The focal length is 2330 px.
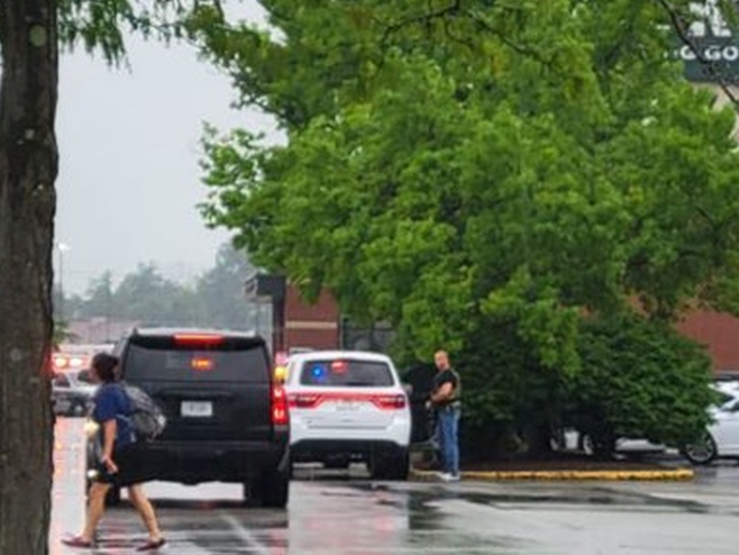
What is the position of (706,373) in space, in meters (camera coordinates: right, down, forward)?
(5.38, 1.53, 37.08)

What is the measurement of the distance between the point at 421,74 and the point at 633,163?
3.71 meters

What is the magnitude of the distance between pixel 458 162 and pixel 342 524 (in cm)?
1403

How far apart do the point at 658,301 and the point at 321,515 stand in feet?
51.9

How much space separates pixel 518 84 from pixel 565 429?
5.71 metres

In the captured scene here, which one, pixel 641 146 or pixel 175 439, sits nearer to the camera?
pixel 175 439

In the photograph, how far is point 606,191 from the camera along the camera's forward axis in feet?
114

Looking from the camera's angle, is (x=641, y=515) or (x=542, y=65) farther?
(x=641, y=515)

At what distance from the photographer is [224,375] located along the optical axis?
24.0 metres

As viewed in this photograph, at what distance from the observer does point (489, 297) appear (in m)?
34.9

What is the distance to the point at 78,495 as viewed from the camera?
27.3 m

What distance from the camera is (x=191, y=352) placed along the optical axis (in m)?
24.0

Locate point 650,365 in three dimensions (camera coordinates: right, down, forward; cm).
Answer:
(441, 138, 3646)

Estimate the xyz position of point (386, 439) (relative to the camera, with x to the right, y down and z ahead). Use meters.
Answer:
(0.23, 2.18, 31.38)

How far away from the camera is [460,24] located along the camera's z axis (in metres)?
9.78

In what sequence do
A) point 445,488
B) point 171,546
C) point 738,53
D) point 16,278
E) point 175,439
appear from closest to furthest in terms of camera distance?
1. point 16,278
2. point 171,546
3. point 175,439
4. point 445,488
5. point 738,53

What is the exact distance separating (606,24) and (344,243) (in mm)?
5864

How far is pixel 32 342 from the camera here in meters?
8.48

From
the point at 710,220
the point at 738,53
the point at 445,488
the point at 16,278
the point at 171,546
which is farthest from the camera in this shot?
the point at 738,53

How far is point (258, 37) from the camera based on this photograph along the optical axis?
32.5 feet

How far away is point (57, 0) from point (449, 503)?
16782 mm

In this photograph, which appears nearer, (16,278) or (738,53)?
(16,278)

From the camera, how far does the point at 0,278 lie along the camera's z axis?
8472mm
